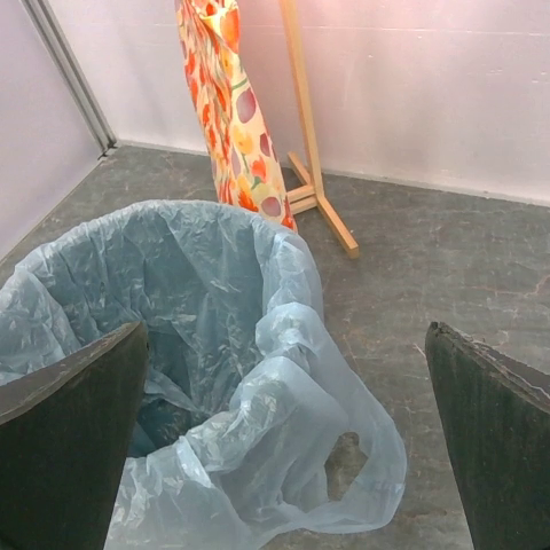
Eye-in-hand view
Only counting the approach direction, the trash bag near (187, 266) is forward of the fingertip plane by 0.208 m.
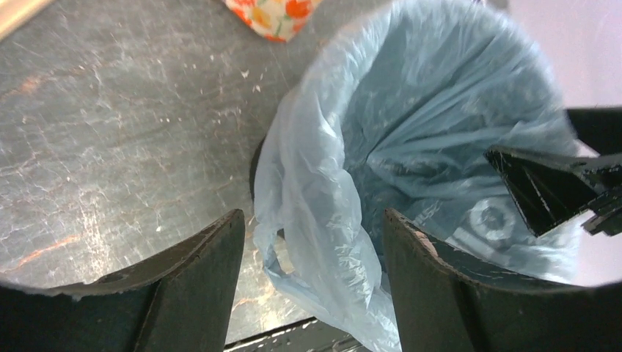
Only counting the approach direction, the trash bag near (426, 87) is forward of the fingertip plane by 0.167 m.
